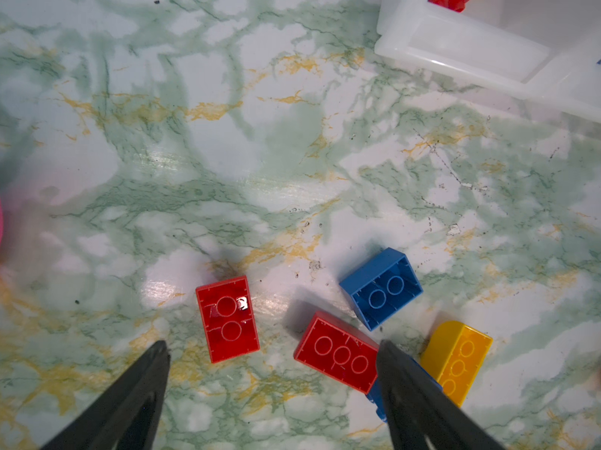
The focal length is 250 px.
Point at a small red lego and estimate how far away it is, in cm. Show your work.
Position in the image: (224, 299)
Edge pixels: (220, 282), (237, 356)
Size in pixels = √((237 - 220)² + (356 - 282)²) = 76 px
Actual size ≈ 4.7 cm
Distance = focal length × actual size / size in pixels = 250 × 4.7 / 76 = 15.5 cm
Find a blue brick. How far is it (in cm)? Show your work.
Position in the image: (382, 286)
Edge pixels: (355, 306), (410, 266)
Size in pixels = √((410 - 355)² + (306 - 266)²) = 68 px
Actual size ≈ 4.7 cm
Distance = focal length × actual size / size in pixels = 250 × 4.7 / 68 = 17.3 cm
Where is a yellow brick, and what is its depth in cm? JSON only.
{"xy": [452, 358], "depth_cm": 19.6}
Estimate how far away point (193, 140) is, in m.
0.168
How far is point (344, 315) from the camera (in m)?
0.201
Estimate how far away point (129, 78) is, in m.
0.157
